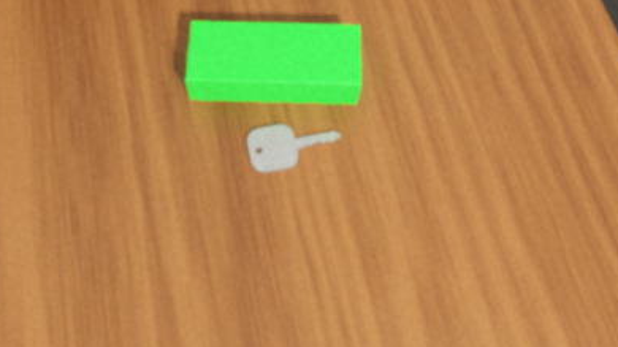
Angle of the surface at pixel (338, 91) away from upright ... 2 degrees
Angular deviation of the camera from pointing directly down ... 20 degrees
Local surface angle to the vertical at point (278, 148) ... 90 degrees
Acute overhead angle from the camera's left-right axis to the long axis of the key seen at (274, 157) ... 12 degrees
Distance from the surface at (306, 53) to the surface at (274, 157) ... 0.063 meters
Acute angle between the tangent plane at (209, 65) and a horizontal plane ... 0 degrees
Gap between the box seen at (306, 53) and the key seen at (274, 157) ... 0.016 meters
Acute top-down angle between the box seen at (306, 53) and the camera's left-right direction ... 1 degree
